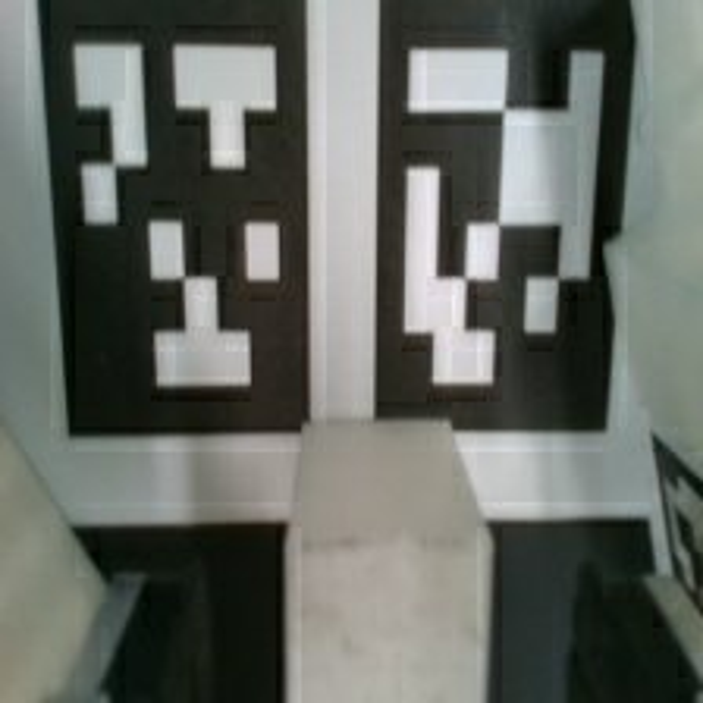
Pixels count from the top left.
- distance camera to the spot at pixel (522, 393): 4.0 inches
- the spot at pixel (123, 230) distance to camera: 3.8 inches
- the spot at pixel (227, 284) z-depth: 3.8 inches
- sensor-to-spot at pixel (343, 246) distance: 3.8 inches
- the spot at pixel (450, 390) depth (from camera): 4.0 inches
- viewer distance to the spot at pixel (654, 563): 4.3 inches
